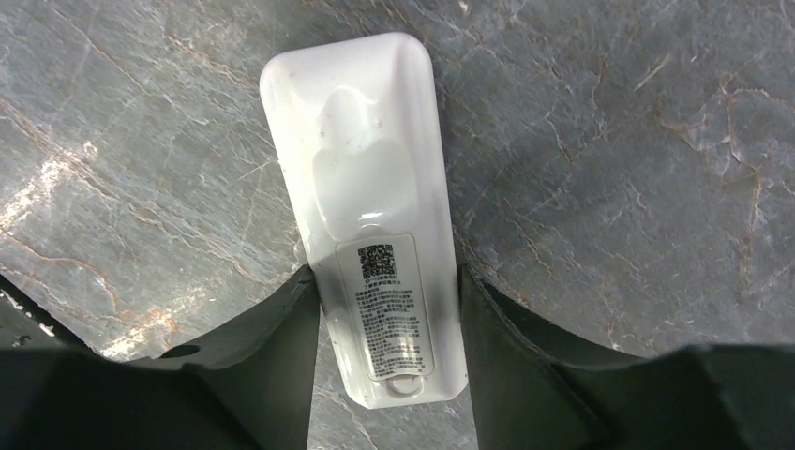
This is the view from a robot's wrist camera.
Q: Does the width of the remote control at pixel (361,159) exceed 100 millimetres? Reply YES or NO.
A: NO
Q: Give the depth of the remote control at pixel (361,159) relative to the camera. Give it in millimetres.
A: 114 millimetres
